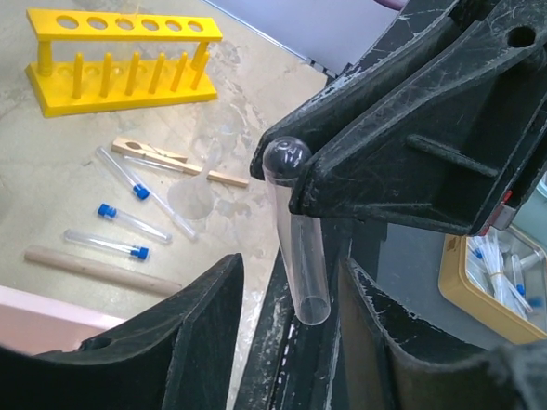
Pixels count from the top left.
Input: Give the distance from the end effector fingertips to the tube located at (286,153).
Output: Estimated at 6.3 centimeters.
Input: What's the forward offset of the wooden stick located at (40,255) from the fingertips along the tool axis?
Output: About 13.5 centimeters along the axis.
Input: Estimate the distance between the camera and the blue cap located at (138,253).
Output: 43.6 centimeters or so.
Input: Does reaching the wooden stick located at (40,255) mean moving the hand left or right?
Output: Left, I think.
